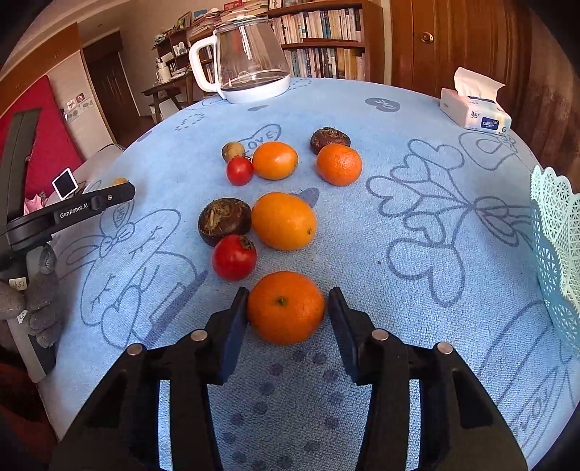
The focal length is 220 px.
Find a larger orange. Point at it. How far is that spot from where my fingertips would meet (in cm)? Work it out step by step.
Where the fingertips would meet: pixel (289, 298), depth ≈ 12.9 cm
Larger orange: pixel (284, 221), depth ≈ 13.3 cm
Forward = object depth - fingertip depth = 13.3 - 12.9 = 0.4 cm
Right of the fingertips ≈ -0.3 cm
Down from the fingertips ≈ -4.6 cm
Straight-line distance = sqrt(forward^2 + right^2 + down^2) = sqrt(0.4^2 + (-0.3)^2 + (-4.6)^2) = 4.6 cm
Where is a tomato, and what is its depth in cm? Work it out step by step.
Pixel: (233, 257)
Opposite edges: (232, 281), (237, 234)
Size in the image = sqrt((237 - 232)^2 + (281 - 234)^2) = 47 px
Physical size ≈ 2.9 cm
Depth = focal length * physical size / size in the image = 220 * 2.9 / 47 = 13.6 cm
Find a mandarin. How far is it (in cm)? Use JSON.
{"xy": [286, 308], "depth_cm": 9.7}
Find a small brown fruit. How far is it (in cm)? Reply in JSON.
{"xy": [232, 150], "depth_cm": 21.8}
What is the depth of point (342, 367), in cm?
10.0
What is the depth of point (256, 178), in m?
0.21
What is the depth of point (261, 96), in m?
0.37
